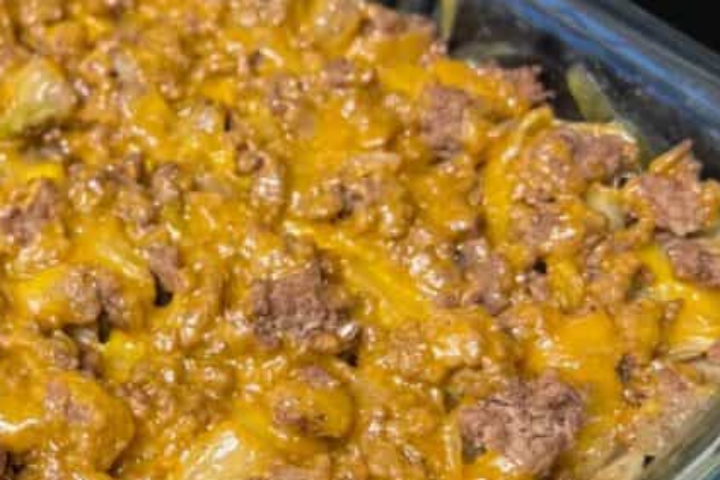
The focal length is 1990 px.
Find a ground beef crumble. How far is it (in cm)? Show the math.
Location: (526, 422)
Opposite edges: (463, 436), (586, 410)
Apparent size = √((586 − 463)² + (436 − 410)²) = 126 px
True size ≈ 3.0 cm
Distance = focal length × true size / apparent size = 1990 × 3.0 / 126 = 47.4 cm
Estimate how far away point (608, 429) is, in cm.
48.3
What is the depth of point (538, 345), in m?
0.496
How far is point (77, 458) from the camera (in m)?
0.477
